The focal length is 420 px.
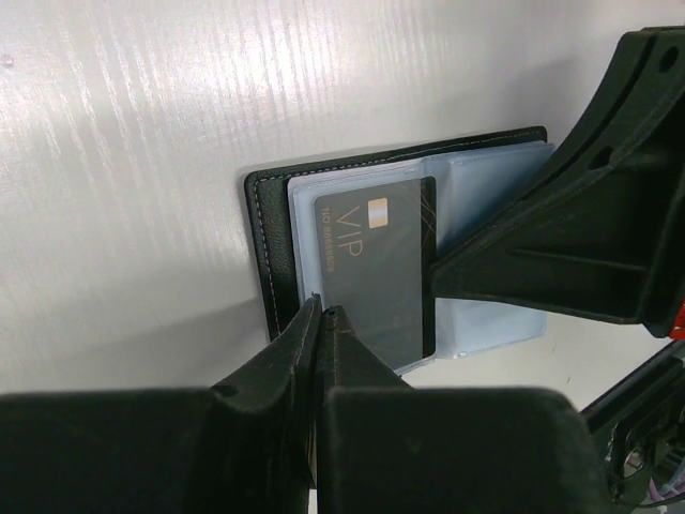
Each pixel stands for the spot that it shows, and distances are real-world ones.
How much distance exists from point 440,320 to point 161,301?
120 mm

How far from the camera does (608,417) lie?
32.8 cm

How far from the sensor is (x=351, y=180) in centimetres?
15.7

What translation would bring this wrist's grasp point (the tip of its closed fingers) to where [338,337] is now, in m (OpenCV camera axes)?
(0.005, 0.000, -0.045)

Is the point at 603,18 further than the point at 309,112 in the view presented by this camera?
Yes

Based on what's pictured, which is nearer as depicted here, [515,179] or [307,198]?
[307,198]

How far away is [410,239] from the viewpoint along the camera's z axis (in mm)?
174

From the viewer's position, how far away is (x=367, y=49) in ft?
0.516

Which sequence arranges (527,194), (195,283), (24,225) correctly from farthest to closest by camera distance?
(527,194) > (195,283) > (24,225)

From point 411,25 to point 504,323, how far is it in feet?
0.462

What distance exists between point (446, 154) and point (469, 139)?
0.73 inches

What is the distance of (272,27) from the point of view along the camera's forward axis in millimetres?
138

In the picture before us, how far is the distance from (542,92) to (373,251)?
128mm

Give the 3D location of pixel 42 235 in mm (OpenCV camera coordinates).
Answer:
(-87, -8, 118)

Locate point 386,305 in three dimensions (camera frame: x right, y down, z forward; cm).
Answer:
(1.7, 1.8, 17.6)

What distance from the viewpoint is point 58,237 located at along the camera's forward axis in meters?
0.121

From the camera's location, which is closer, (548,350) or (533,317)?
(533,317)

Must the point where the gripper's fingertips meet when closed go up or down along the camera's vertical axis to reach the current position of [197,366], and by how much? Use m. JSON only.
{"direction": "down", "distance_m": 0.019}

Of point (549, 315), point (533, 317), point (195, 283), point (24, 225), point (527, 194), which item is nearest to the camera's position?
point (24, 225)

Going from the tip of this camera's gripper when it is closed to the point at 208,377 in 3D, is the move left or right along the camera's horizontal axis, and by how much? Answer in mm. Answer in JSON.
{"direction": "left", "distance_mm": 44}

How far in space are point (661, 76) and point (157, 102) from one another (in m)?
0.159

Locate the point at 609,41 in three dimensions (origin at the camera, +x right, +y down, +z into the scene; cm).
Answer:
(14.6, -12.2, 22.9)

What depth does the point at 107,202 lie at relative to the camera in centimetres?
12.5

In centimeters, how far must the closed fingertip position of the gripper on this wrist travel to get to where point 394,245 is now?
4.2

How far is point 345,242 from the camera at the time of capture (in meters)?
0.159

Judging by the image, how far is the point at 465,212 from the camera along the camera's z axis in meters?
0.180
